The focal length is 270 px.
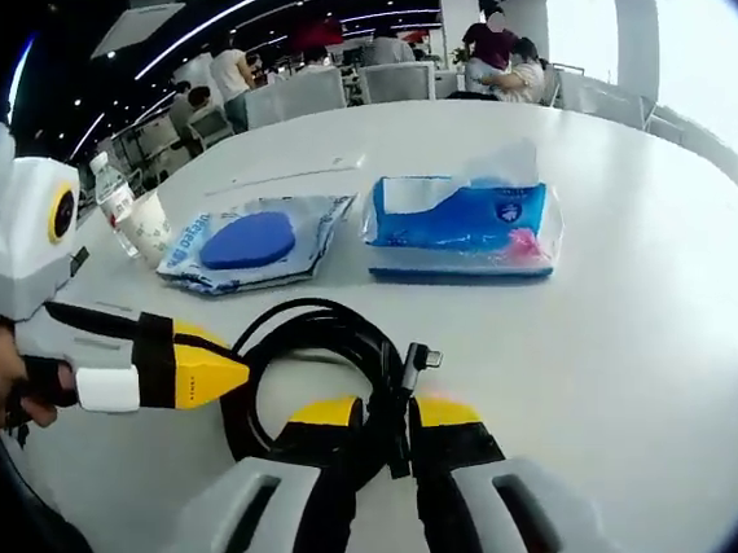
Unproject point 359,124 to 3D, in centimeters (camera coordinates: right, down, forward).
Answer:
(-2.6, -36.1, 58.4)

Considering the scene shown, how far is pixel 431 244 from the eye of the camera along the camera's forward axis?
185mm

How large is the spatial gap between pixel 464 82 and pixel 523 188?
2811 millimetres

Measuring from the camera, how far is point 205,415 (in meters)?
0.140

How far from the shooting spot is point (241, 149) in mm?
668

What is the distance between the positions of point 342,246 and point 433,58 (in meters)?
5.306

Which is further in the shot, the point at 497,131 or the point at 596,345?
the point at 497,131

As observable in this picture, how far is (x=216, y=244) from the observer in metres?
0.259

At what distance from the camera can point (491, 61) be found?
70.73 inches

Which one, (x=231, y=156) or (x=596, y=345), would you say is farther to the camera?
(x=231, y=156)

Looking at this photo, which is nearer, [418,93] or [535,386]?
[535,386]

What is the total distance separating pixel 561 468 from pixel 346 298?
0.175 meters

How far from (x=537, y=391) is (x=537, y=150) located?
1.329ft

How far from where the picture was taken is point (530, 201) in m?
0.178

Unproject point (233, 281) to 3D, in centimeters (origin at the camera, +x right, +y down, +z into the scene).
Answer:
(-11.6, 0.4, 21.6)

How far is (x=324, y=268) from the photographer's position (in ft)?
0.728

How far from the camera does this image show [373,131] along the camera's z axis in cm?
51.5

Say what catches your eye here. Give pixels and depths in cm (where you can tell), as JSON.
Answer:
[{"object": "table", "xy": [667, 349]}, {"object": "coiled cable", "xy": [317, 349]}, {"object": "clear packet", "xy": [253, 245]}, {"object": "tissue pack", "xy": [466, 225], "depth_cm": 18.3}]
